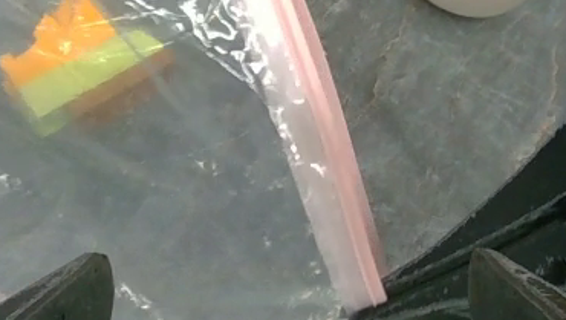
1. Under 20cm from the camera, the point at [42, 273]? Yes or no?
no
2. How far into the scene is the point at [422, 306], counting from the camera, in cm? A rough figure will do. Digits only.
21
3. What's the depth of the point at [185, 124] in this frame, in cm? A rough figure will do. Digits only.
39
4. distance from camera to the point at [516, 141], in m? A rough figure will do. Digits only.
0.47
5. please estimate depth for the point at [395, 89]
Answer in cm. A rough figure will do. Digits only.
45
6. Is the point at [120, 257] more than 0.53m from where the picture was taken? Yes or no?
no
